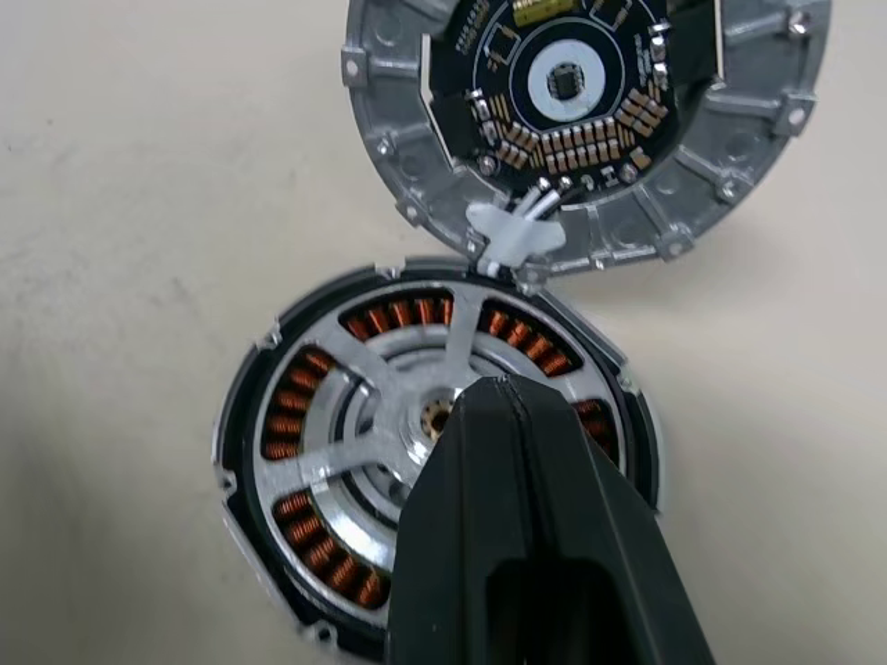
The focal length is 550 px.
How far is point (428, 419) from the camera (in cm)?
12.2
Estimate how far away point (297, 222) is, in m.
0.185
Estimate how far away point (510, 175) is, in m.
0.131
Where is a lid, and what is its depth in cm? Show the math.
Position in the image: (559, 137)
Endpoints: (365, 144), (785, 144)
Apparent span = 785 - 365 = 420 px
Actual span: about 9.0 cm
Depth = focal length * actual span / apparent span = 550 * 9.0 / 420 = 11.8 cm
